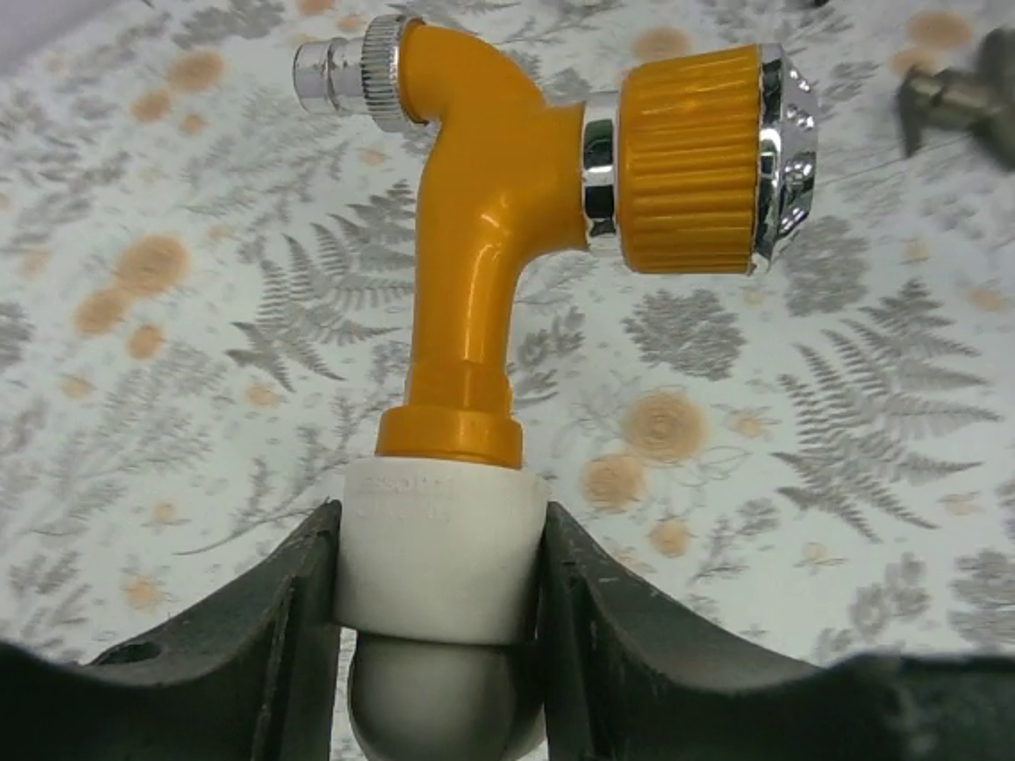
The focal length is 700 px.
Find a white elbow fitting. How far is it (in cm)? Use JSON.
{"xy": [439, 536], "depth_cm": 11.4}
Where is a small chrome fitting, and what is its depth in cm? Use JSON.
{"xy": [341, 76], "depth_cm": 14.9}
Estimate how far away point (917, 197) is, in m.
0.406
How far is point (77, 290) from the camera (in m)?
0.420
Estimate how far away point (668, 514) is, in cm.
33.7
